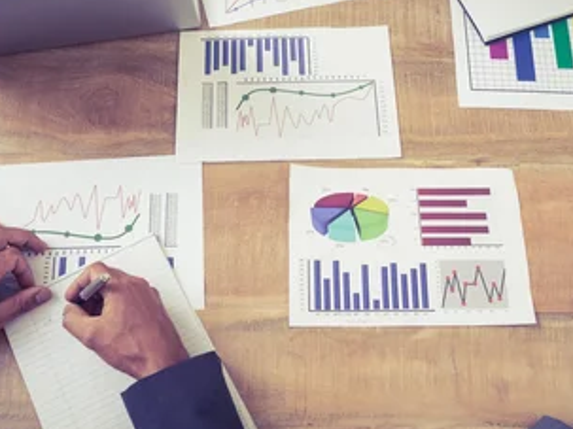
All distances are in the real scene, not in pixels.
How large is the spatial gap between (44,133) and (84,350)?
35 cm

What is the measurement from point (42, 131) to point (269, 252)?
0.40 meters

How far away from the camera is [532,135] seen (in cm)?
100

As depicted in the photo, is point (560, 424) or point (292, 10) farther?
point (292, 10)

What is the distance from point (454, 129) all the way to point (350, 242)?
244 mm

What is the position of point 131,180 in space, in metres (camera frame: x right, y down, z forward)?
(-0.23, -0.05, 0.97)

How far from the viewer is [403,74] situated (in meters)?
1.03

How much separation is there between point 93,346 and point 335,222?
369 mm

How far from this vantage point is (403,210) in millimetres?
951

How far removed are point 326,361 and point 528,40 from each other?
0.60m

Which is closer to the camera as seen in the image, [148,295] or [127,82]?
[148,295]

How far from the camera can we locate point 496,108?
101cm

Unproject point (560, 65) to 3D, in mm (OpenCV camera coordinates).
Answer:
(427, -233, 1032)

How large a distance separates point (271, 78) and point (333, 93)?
10 cm

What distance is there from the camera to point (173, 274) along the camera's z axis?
3.03 ft

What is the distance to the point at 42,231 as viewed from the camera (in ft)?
3.12

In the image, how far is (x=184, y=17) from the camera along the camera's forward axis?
1.02 metres

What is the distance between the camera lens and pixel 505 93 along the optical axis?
102 cm

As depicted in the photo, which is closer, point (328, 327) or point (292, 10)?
point (328, 327)

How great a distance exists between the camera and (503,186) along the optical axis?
3.18ft

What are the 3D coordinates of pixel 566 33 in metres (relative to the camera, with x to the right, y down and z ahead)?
(0.44, -0.29, 1.05)
